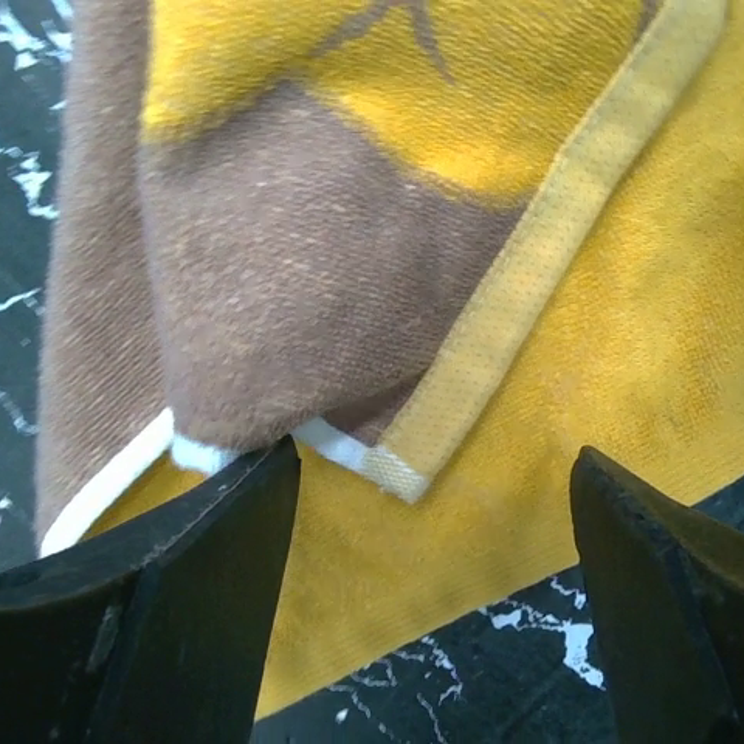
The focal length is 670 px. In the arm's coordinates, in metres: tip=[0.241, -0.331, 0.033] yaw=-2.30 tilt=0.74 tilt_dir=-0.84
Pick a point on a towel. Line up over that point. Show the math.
Towel: at (462, 228)
Spot straight below the gripper: (426, 451)
Error right in the image ~ 0.009 m
Error up in the image ~ 0.052 m
Image right, in the arm's axes = (cos(yaw), sin(yaw)) = (cos(-2.30), sin(-2.30)) = (-0.666, -0.746)
Image up, in the arm's axes = (-sin(yaw), cos(yaw)) = (0.746, -0.666)
Move = error right * image right + error up * image up = 0.009 * (-0.666, -0.746) + 0.052 * (0.746, -0.666) = (0.033, -0.041) m
Goal = tip + move = (0.241, -0.331) + (0.033, -0.041) = (0.274, -0.372) m
Length of the move = sqrt(0.033**2 + (-0.041)**2) = 0.053 m
Lined up already (within 0.02 m)? 0.053 >= 0.02, so no
